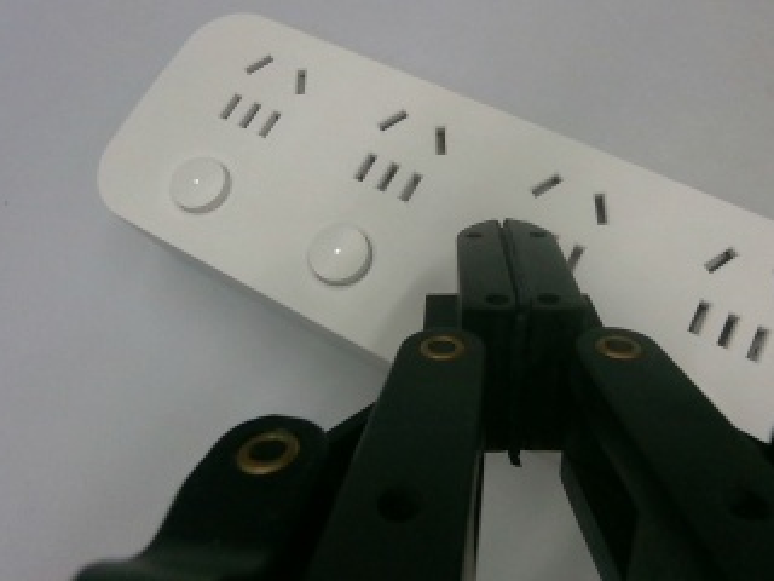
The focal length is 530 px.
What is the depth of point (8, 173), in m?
0.17
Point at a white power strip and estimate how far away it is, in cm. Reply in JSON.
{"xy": [305, 165], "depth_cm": 13.2}
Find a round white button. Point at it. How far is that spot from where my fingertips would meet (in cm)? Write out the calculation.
Where the fingertips would meet: at (487, 268), depth ≈ 10.8 cm
Round white button: at (342, 248), depth ≈ 12.3 cm
Ahead = object depth − fingertip depth = 12.3 − 10.8 = 1.5 cm
Right of the fingertips ≈ -3.3 cm
Down from the fingertips ≈ -0.5 cm
Total distance = √(ahead² + right² + down²) = √(1.5² + (-3.3)² + (-0.5)²) = 3.7 cm
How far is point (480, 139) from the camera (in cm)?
12.9
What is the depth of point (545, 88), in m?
0.17
